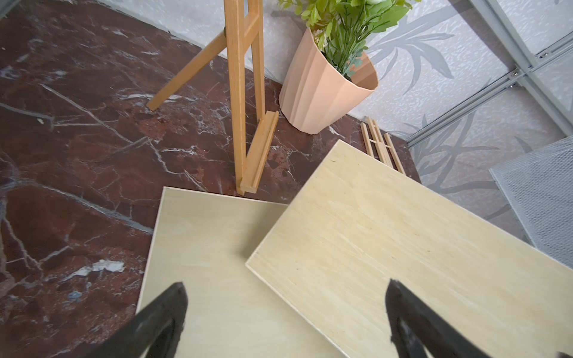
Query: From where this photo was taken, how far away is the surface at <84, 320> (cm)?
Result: around 22.5 cm
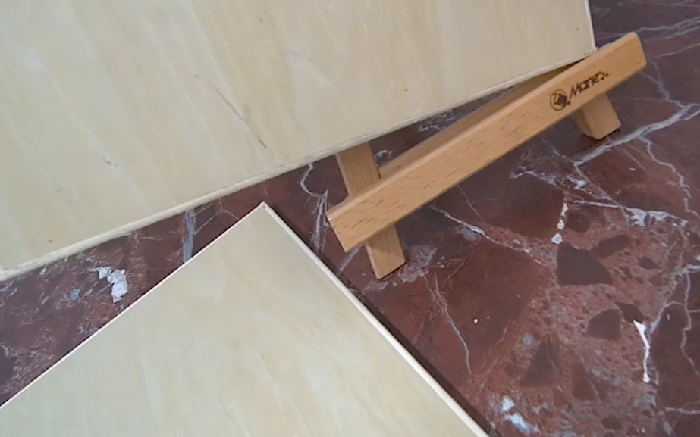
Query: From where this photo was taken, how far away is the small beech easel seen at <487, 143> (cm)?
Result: around 26.0 cm
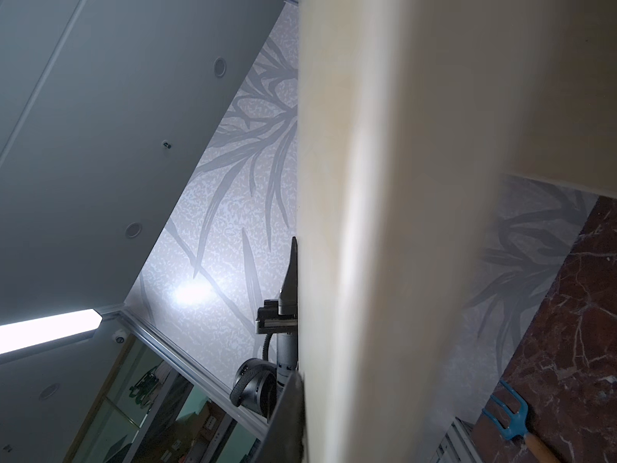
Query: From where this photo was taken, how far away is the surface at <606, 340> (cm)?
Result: around 37.8 cm
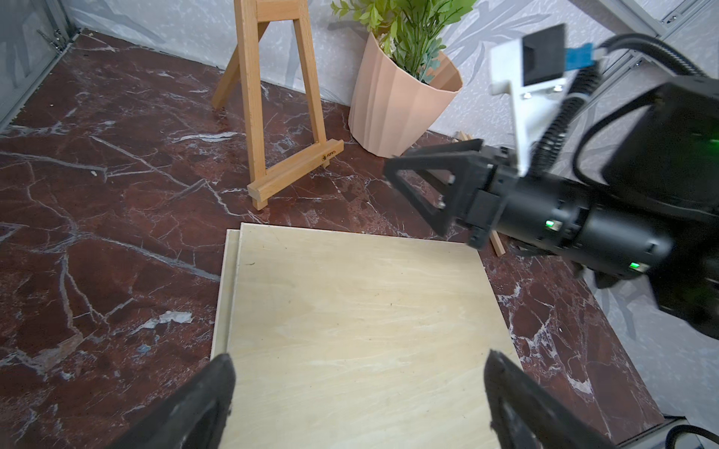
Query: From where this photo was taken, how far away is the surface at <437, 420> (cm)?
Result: around 33.5 cm
